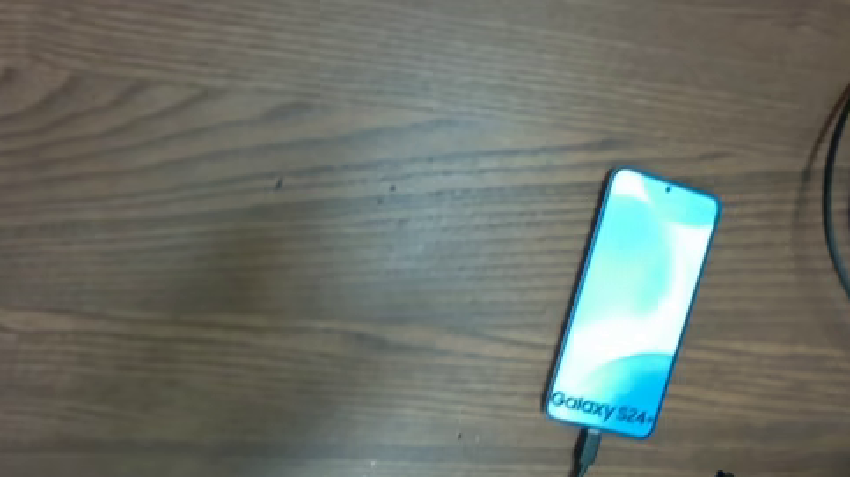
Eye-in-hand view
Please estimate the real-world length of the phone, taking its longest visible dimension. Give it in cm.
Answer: It's 15.7cm long.
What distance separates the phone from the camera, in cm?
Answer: Depth: 34.4cm.
